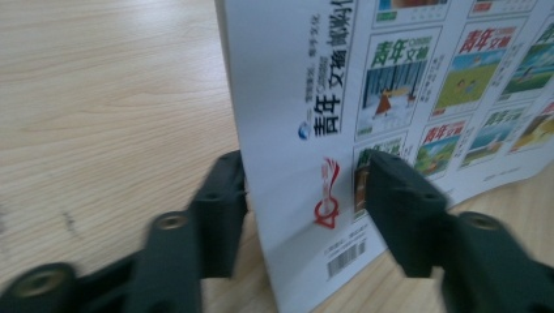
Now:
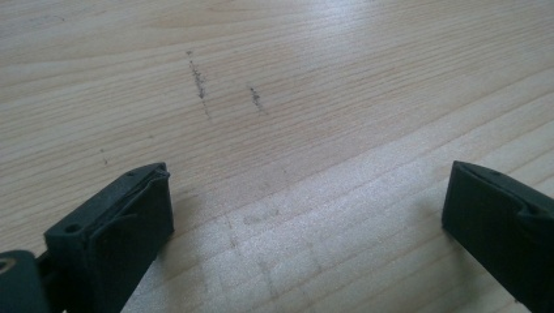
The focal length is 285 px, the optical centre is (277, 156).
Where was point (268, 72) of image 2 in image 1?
[87, 191]
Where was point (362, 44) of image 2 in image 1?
[184, 152]
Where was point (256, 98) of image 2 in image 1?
[72, 222]
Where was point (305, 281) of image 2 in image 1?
out of view
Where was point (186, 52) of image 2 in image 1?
out of view
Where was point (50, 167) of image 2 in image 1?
out of view
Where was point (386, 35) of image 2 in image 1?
[205, 141]
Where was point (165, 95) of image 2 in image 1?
out of view
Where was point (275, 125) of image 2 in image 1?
[91, 249]
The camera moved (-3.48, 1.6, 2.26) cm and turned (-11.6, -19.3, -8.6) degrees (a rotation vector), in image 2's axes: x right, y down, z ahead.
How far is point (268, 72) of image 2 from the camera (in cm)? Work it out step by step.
Match in image 1: (87, 191)
Lens distortion: small
Corrected for the turn = (87, 191) rotated by (11.6, 19.3, 8.6) degrees = (205, 114)
Parallax in x = 205 − 268 = -63 px
Pixels from centre = 205 − 277 = -72 px
Depth = (focal length × move right − pixels from centre × move ahead) / parallax = (285 × (-3.48) − (-72) × 2.26) / (-63) = (-991.8 − (-162.72)) / (-63) = -829.08 / (-63) = 13.2 cm
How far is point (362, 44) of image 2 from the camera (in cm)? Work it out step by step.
Match in image 1: (184, 152)
Lens distortion: small
Corrected for the turn = (184, 152) rotated by (11.6, 19.3, 8.6) degrees = (288, 88)
Parallax in x = 288 − 362 = -74 px
Pixels from centre = 288 − 277 = 11 px
Depth = (focal length × move right − pixels from centre × move ahead) / parallax = (285 × (-3.48) − 11 × 2.26) / (-74) = (-991.8 − 24.86) / (-74) = -1016.66 / (-74) = 13.7 cm
